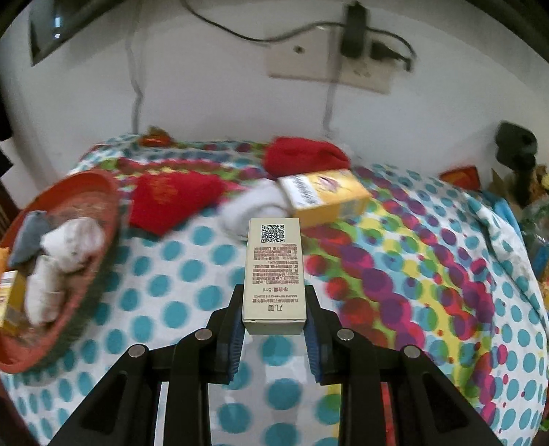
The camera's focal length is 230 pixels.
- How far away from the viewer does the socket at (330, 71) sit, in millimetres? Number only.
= 242
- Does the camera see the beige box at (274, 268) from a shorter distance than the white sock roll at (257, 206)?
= Yes.
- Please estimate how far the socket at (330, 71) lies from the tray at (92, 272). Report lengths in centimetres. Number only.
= 34.5
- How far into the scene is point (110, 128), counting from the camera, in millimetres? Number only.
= 377
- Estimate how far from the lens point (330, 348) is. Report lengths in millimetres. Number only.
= 70
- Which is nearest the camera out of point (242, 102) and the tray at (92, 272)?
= tray at (92, 272)
